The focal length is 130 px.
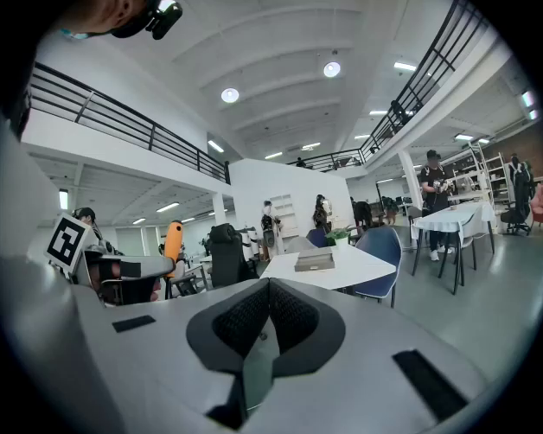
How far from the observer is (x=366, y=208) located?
2.876 metres

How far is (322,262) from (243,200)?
4.035m

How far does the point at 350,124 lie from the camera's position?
15.446 ft

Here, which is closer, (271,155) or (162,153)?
(162,153)

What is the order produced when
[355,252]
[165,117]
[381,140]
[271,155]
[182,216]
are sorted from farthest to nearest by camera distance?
1. [271,155]
2. [182,216]
3. [381,140]
4. [165,117]
5. [355,252]

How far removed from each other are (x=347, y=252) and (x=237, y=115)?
6.448 metres

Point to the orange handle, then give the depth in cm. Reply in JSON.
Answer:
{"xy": [172, 241], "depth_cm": 18.7}

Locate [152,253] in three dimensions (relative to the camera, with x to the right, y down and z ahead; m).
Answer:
(-6.427, 2.000, 5.485)

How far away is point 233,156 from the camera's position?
255.61 inches

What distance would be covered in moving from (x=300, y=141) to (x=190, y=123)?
5.951 metres

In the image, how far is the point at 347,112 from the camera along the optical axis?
441.5 cm

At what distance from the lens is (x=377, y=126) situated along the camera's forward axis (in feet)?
10.563

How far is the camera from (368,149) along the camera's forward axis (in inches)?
171.71

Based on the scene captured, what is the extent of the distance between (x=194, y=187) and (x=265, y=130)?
492.3cm

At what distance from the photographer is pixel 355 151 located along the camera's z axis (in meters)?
5.112

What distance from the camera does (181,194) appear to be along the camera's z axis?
12.091ft

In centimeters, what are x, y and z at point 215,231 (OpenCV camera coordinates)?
(-50.9, 13.1, 113.5)

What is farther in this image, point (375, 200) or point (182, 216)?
point (182, 216)
